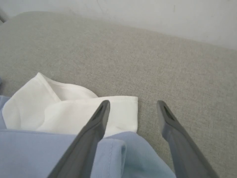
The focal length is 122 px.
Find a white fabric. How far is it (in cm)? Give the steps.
Position in the image: (75, 108)
Edge pixels: (9, 99), (137, 111)
Apparent size = √((137 - 9)² + (111 - 99)²) = 129 px
Real size ≈ 18.3 cm
Distance from the camera = focal length · real size / apparent size = 122 · 18.3 / 129 = 17.3 cm
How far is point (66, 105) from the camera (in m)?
0.17
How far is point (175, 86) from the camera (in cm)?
20.6
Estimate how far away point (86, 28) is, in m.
0.31
